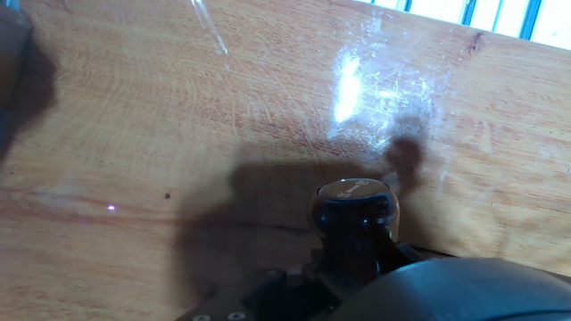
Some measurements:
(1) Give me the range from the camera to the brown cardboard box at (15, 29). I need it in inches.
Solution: 11.4
